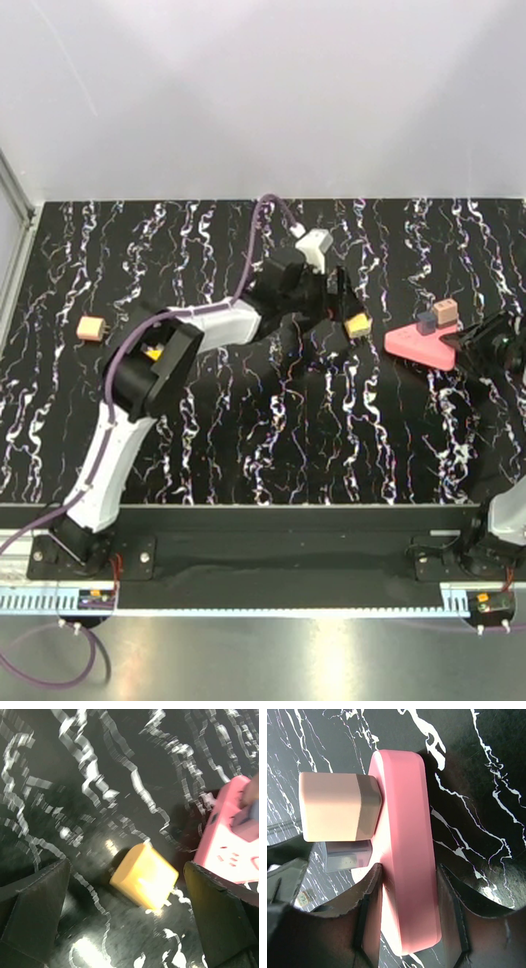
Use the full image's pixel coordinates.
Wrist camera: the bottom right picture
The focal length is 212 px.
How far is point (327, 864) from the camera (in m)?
0.157
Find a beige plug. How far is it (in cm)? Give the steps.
Location: (339, 806)
Endpoints: (300, 806), (380, 806)
Size in the image = 380 - 300 = 80 px
True size ≈ 4.4 cm
Depth = focal length × true size / size in the image = 212 × 4.4 / 80 = 11.7 cm
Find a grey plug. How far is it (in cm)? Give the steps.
Location: (347, 854)
Endpoints: (324, 857), (371, 855)
Size in the image = √((371 - 324)² + (857 - 855)²) = 47 px
True size ≈ 3.3 cm
Depth = focal length × true size / size in the image = 212 × 3.3 / 47 = 14.9 cm
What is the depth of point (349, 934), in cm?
6.3
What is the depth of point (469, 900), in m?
0.083
